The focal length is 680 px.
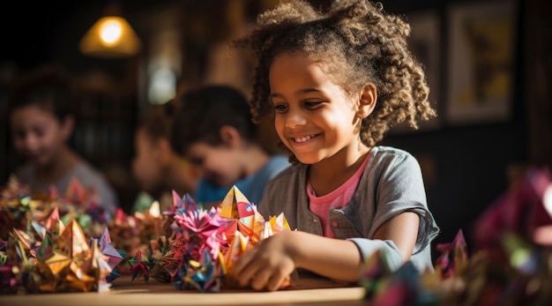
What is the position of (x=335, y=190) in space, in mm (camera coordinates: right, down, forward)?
(147, 94, 1684)

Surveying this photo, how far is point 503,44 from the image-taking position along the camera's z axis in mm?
4957

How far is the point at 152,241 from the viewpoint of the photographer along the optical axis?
1.46 metres

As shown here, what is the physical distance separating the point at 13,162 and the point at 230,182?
5.73 m

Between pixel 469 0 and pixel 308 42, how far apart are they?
3.98 m

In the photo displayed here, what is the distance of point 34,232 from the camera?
1.35m

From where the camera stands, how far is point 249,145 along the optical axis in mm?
3016

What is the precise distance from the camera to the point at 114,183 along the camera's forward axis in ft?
27.0

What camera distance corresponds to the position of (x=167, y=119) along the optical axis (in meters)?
3.68

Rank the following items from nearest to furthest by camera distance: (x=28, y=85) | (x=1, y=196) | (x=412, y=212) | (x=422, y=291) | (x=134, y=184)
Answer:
1. (x=422, y=291)
2. (x=412, y=212)
3. (x=1, y=196)
4. (x=28, y=85)
5. (x=134, y=184)

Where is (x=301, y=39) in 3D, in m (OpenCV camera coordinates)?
(0.06, -0.28, 1.66)

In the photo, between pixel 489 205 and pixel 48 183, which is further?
pixel 489 205

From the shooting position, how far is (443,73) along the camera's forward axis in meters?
5.46

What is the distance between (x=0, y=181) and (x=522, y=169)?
536 cm

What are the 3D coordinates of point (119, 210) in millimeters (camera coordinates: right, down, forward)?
(-468, 171, 2039)

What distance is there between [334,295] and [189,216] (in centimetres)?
34

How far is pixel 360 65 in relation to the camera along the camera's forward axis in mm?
1714

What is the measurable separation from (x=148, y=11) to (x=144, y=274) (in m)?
8.65

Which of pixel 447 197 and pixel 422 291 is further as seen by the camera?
pixel 447 197

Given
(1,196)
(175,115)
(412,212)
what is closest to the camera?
(412,212)

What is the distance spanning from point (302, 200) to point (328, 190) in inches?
3.3

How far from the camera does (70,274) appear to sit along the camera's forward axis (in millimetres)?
1145

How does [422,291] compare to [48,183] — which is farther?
[48,183]
